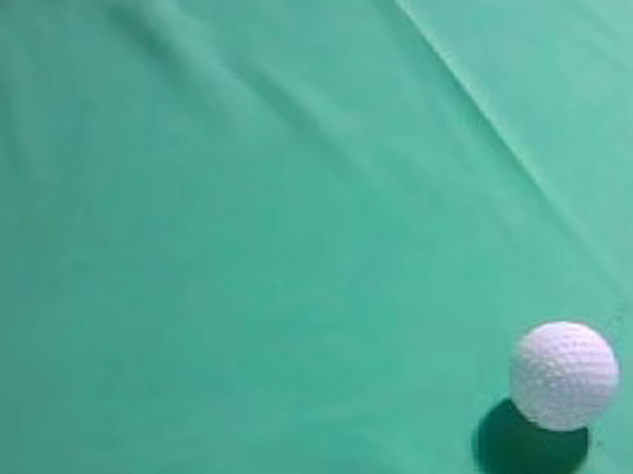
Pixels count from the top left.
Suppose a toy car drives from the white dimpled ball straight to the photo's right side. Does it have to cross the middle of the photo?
No.
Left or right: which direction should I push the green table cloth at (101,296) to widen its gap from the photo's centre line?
Left.
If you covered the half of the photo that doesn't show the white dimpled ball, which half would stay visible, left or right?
Right.
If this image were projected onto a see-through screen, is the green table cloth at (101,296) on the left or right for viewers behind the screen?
Right.
